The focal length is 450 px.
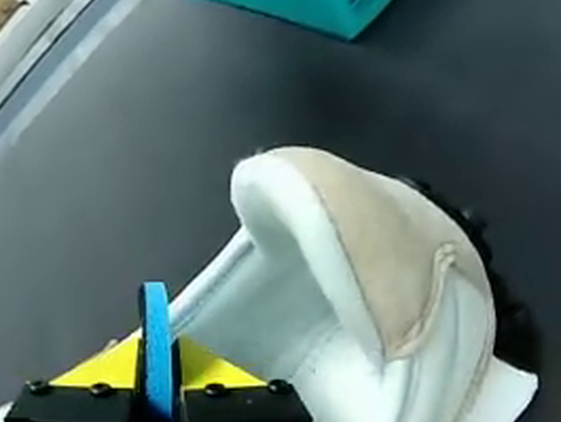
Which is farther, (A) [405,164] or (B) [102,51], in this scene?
(B) [102,51]

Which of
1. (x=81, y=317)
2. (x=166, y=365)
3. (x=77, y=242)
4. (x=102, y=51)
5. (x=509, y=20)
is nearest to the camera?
(x=166, y=365)

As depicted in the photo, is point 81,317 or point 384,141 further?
point 81,317

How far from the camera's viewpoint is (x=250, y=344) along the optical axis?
0.443 ft

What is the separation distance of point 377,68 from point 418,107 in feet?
0.150

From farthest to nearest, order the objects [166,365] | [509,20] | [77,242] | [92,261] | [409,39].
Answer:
1. [77,242]
2. [92,261]
3. [409,39]
4. [509,20]
5. [166,365]

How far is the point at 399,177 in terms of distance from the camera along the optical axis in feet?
0.703

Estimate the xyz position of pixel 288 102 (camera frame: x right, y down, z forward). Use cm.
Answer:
(0.7, -7.1, 29.0)

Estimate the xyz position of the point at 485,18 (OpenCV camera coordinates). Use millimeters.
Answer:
(128, -106, 226)

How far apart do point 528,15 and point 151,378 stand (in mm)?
253

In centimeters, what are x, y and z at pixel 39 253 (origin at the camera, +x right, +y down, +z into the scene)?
(-22.9, 4.5, 38.2)

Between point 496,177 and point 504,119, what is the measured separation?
0.102 feet

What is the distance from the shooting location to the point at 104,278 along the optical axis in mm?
302

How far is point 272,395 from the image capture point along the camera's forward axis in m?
0.086

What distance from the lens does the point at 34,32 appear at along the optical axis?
4.090 ft

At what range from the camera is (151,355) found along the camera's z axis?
9.8 cm

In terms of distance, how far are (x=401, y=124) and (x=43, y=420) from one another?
212mm

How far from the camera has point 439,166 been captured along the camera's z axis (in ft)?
0.669

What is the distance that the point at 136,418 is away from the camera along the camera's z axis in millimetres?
77

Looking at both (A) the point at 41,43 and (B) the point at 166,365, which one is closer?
(B) the point at 166,365

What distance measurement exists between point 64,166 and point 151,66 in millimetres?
150

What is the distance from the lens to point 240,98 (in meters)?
0.323

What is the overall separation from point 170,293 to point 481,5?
0.260 metres
